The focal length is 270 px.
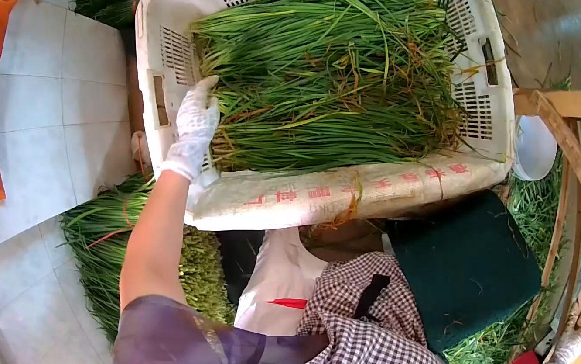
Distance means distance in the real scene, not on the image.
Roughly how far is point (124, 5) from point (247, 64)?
1.843ft

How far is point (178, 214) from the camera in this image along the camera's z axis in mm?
371

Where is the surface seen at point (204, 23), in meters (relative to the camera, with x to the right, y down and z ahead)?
(-0.198, -0.370, 0.525)

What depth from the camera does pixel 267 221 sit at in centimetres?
42.3

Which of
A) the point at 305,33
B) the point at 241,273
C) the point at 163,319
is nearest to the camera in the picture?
the point at 163,319

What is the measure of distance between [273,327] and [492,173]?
46.7 cm

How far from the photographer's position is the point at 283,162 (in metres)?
0.625

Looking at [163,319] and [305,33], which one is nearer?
[163,319]

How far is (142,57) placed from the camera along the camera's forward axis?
386 mm

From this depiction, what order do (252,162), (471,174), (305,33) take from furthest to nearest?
1. (252,162)
2. (305,33)
3. (471,174)

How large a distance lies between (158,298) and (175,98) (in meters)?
0.402

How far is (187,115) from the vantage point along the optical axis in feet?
1.336

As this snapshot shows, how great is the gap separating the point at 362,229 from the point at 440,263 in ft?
1.357

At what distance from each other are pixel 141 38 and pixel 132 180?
40.2 cm

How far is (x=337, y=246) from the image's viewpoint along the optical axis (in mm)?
788

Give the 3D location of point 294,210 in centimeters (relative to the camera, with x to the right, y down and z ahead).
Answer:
(0.7, 4.4, 41.9)

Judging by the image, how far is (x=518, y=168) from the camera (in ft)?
1.887

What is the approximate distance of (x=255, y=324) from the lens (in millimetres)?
370

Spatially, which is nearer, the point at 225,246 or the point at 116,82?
the point at 116,82

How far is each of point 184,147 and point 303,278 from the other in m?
0.331

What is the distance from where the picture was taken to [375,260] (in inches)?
19.32

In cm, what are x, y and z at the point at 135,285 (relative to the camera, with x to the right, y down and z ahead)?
(-18.6, 12.4, 26.7)

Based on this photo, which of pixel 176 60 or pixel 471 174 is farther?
pixel 176 60
